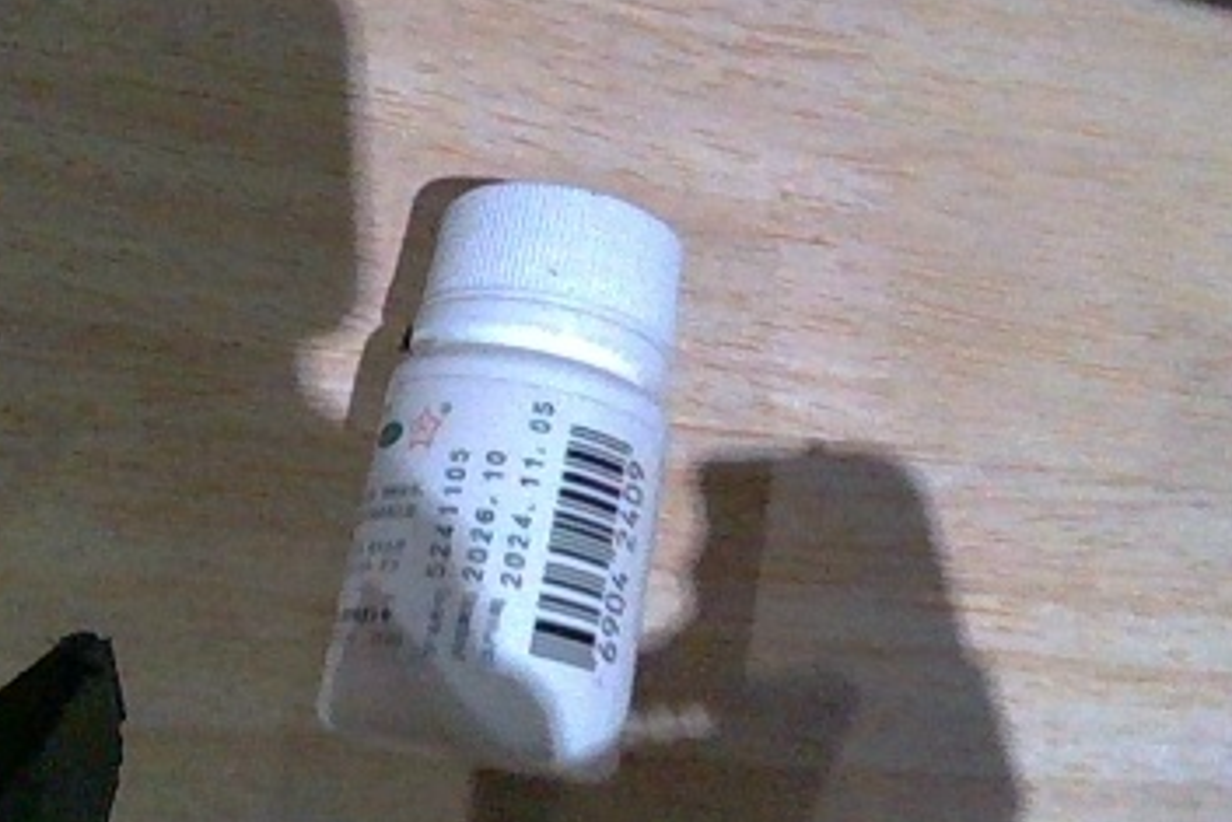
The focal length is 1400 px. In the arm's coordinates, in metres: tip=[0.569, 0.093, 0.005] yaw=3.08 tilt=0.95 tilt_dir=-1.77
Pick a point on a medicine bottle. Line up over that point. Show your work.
Medicine bottle: at (512, 480)
Spot straight below the gripper: (590, 746)
Gap right in the picture ≈ -0.008 m
Gap up in the picture ≈ 0.023 m
Picture right, in the arm's axes = (cos(yaw), sin(yaw)) = (cos(3.08), sin(3.08)) = (-0.998, 0.062)
Picture up, in the arm's axes = (-sin(yaw), cos(yaw)) = (-0.062, -0.998)
Move = gap right * picture right + gap up * picture up = -0.008 * (-0.998, 0.062) + 0.023 * (-0.062, -0.998) = (0.007, -0.023) m
Goal = tip + move = (0.569, 0.093) + (0.007, -0.023) = (0.576, 0.070) m
Distance to move = sqrt(0.007^2 + (-0.023)^2) = 0.024 m
Lined up already (within 0.02 m)? 0.024 >= 0.02, so no
